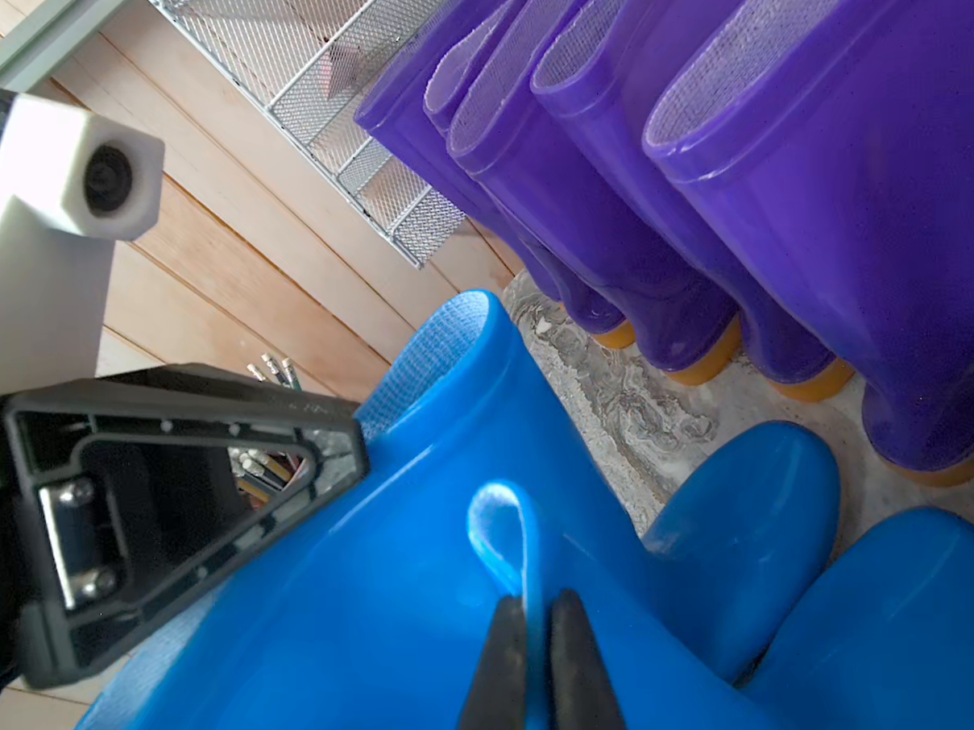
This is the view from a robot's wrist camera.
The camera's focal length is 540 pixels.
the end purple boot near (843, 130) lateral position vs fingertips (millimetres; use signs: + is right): 87
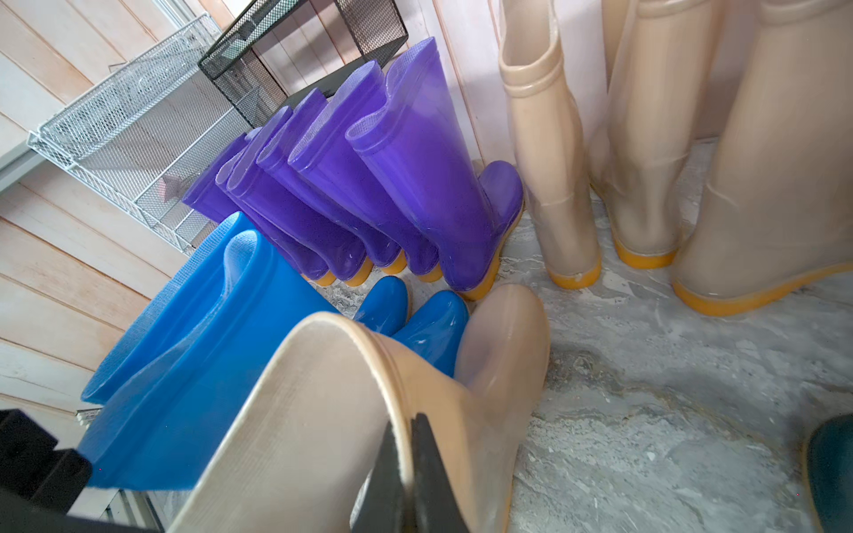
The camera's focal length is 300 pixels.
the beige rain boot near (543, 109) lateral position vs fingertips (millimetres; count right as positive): 86
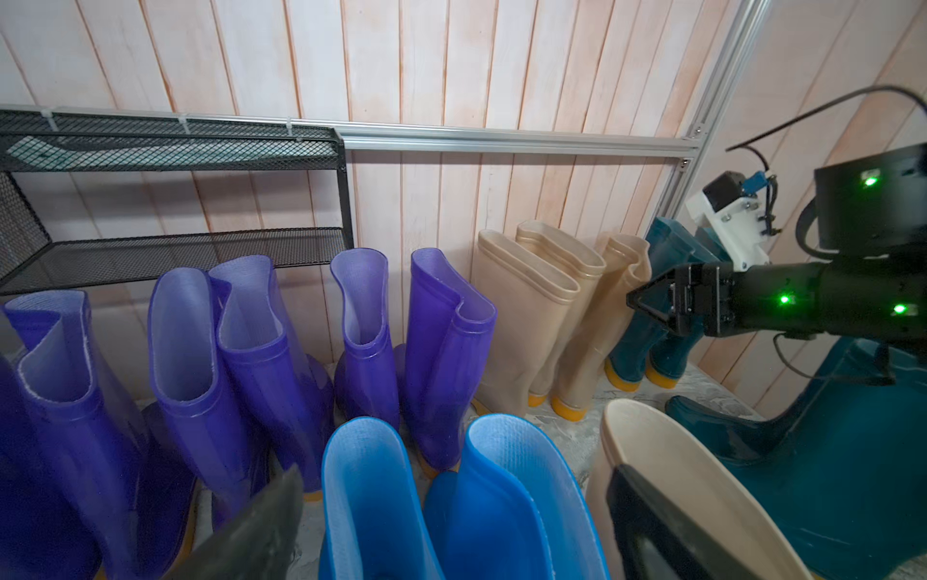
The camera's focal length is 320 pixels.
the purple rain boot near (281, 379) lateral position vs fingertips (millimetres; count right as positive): -145
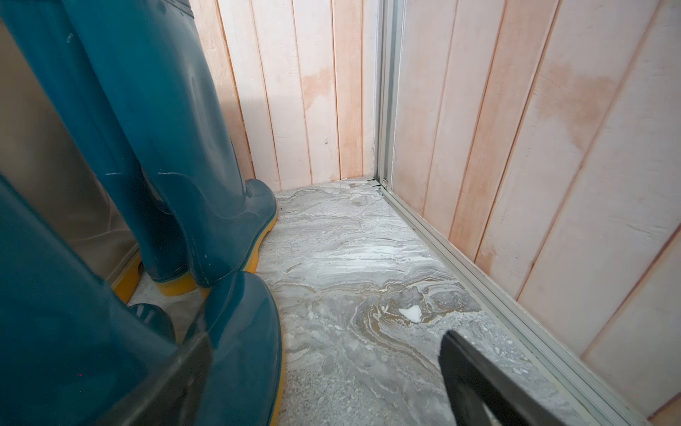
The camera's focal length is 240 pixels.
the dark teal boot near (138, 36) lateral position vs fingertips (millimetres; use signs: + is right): -123
